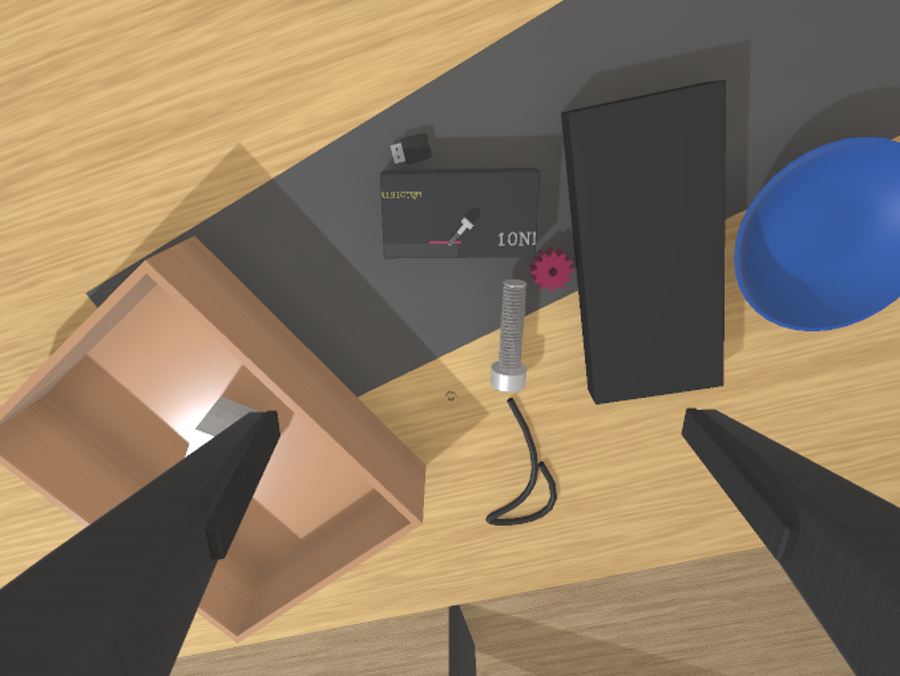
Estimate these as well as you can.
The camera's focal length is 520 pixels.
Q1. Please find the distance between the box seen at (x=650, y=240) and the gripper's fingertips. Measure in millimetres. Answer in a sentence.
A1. The gap from the gripper tips to the box seen at (x=650, y=240) is around 339 mm.

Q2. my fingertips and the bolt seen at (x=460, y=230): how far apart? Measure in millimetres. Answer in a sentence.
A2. Right now, the bolt seen at (x=460, y=230) is 299 mm from the gripper tips.

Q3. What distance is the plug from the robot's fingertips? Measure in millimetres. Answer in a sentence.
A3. Measured at the fingertips, my distance to the plug is 328 mm.

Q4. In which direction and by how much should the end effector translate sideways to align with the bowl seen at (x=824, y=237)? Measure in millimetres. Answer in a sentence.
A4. The left/right displacement of the bowl relative to the tool tip is 306 mm to the right.

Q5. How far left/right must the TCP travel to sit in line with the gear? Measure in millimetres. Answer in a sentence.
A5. The horizontal offset in the image from the tool tip to the gear is 90 mm to the right.

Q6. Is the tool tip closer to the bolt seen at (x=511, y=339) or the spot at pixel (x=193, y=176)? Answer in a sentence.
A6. Of the bolt seen at (x=511, y=339) and the spot at pixel (x=193, y=176), the one closer to the gripper's fingertips is the bolt seen at (x=511, y=339).

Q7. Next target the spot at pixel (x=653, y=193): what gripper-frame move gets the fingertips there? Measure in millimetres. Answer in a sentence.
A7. The TCP reaches the spot at pixel (x=653, y=193) after a tool-frame translation of 155 mm to the right, 5 mm up and 299 mm forward.

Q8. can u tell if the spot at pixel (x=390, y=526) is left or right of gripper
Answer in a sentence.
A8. The spot at pixel (x=390, y=526) is positioned to the gripper's left.

